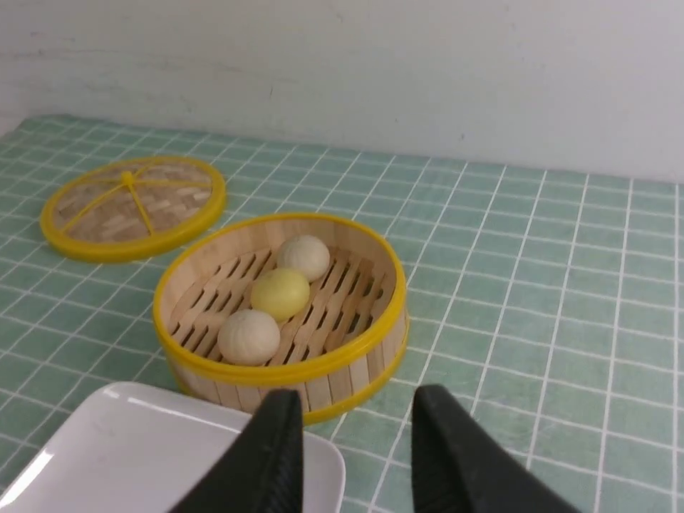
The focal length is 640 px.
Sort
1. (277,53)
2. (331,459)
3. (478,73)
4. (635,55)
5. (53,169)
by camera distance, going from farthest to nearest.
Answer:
1. (53,169)
2. (277,53)
3. (478,73)
4. (635,55)
5. (331,459)

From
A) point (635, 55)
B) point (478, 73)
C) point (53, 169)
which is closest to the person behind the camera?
point (635, 55)

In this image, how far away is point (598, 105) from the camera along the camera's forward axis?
733 millimetres

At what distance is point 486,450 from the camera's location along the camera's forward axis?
3.56 inches

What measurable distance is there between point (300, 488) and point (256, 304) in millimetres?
463

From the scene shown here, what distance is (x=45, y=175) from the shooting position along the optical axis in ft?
2.99

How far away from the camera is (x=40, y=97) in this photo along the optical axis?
3.510 feet

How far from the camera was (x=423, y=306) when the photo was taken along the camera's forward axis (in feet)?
2.03

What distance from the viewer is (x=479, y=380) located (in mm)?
537

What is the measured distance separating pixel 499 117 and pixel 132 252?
459mm

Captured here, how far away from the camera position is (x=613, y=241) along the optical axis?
67.3 centimetres

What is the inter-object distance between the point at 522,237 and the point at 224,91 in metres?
0.48

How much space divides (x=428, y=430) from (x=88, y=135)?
1.02m

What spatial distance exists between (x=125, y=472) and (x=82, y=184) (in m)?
0.46

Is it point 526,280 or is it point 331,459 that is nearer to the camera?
point 331,459

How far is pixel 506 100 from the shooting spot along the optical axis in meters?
0.77

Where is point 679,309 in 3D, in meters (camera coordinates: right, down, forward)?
(0.300, 0.047, 0.584)

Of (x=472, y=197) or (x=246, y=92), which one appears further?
(x=246, y=92)

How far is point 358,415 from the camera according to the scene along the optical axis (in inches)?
20.48

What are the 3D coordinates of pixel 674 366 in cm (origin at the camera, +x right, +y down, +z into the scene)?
(26.9, 8.9, 53.1)

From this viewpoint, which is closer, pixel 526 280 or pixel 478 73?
pixel 526 280

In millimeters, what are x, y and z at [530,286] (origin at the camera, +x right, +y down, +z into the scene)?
(182, 29, 628)

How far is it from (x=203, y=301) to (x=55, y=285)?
199 mm
